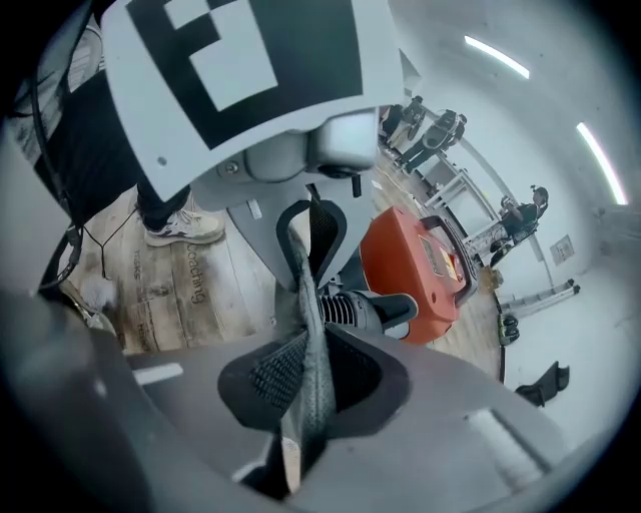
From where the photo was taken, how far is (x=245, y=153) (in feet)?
0.23

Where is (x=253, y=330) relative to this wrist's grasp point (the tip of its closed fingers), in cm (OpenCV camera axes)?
(-19.8, 19.2, 30.8)

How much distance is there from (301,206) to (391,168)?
9.124 ft

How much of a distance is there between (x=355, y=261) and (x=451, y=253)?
24.9 cm

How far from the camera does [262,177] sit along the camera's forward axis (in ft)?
0.26

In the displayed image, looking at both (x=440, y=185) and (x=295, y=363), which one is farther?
(x=440, y=185)

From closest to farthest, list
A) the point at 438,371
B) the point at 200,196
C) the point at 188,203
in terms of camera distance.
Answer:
the point at 438,371, the point at 200,196, the point at 188,203

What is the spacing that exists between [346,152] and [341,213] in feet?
0.20

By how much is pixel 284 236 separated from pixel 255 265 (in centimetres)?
45.1

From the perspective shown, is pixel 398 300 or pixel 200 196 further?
pixel 398 300

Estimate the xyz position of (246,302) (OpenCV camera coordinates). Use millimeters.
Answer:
(-237, 166, 447)

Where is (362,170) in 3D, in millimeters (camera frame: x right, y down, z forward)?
(22, -42, 73)

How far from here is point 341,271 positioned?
0.803 feet

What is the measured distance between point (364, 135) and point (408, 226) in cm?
17.1

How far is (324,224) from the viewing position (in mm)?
140

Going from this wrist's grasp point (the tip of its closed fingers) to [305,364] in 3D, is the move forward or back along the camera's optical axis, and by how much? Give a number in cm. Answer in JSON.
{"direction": "back", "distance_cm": 3.9}

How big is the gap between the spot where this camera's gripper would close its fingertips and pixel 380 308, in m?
0.09

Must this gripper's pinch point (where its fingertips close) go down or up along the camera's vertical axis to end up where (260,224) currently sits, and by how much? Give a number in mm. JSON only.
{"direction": "up", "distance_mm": 73}

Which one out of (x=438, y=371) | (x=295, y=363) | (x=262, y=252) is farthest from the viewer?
(x=262, y=252)

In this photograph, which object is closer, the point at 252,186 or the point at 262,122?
the point at 262,122

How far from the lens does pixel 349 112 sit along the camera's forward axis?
5.6cm

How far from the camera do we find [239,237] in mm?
542

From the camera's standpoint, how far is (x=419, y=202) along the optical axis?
2.01 meters

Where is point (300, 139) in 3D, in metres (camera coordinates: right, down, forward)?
(-0.011, -0.061, 0.072)

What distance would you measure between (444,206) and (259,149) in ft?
14.64

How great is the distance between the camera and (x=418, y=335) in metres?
0.17

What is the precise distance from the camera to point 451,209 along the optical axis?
3.10 m
